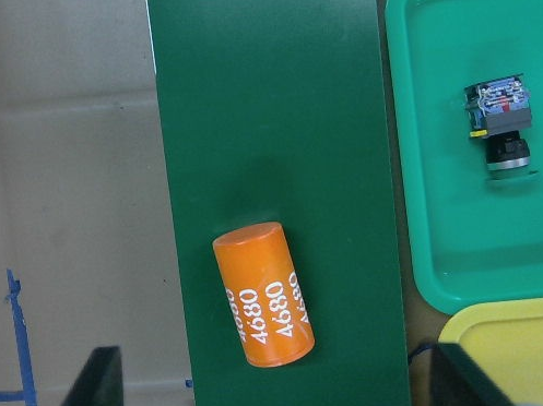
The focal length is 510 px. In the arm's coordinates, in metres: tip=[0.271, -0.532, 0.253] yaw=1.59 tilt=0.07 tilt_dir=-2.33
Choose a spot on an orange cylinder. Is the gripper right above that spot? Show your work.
Orange cylinder: at (261, 285)
Going straight down, the gripper lands at: (269, 257)
Gap right in the image: about -0.004 m
Gap up in the image: about -0.017 m
Image right, in the arm's axes = (cos(yaw), sin(yaw)) = (cos(1.59), sin(1.59)) = (-0.019, 1.000)
Image up, in the arm's axes = (-sin(yaw), cos(yaw)) = (-1.000, -0.019)
Move = gap right * image right + gap up * image up = -0.004 * (-0.019, 1.000) + (-0.017) * (-1.000, -0.019) = (0.017, -0.004) m
Target = tip + move = (0.271, -0.532) + (0.017, -0.004) = (0.288, -0.536) m
Distance to move = sqrt(0.017^2 + (-0.004)^2) = 0.017 m
Lined up (within 0.02 m)? 0.017 < 0.02, so yes
